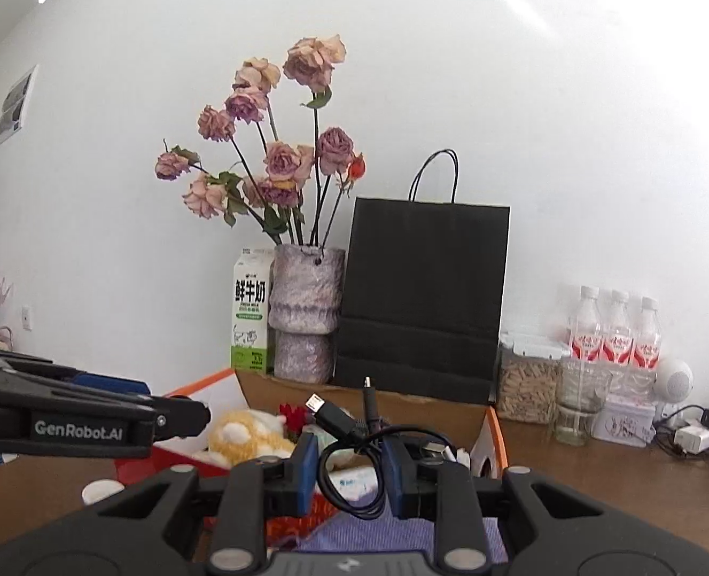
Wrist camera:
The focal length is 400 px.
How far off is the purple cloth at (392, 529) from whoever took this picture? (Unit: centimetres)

21.7 cm

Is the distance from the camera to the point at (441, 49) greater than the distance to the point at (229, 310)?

no

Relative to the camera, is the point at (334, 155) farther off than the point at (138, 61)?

no

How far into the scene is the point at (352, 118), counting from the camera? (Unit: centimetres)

75.8 cm

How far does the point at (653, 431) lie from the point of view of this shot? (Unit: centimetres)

46.0 cm

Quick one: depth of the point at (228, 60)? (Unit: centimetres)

85.2 cm

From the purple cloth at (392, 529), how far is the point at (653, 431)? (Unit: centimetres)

51.0 cm

